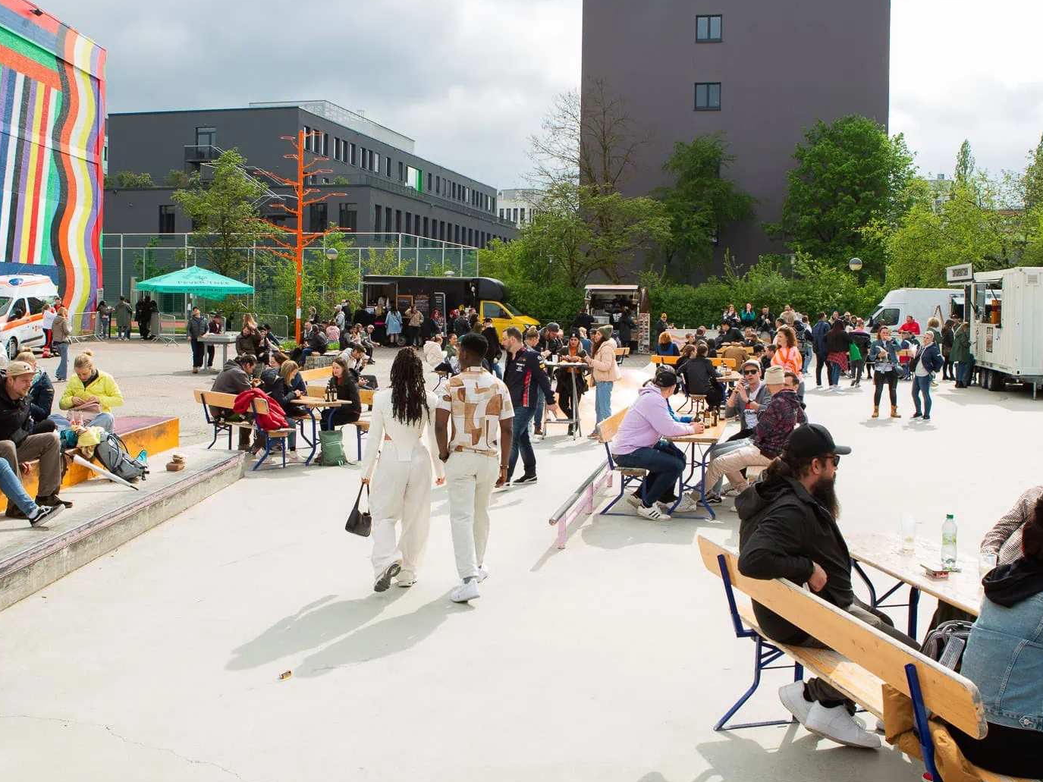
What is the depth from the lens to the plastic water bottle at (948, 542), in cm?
487.1
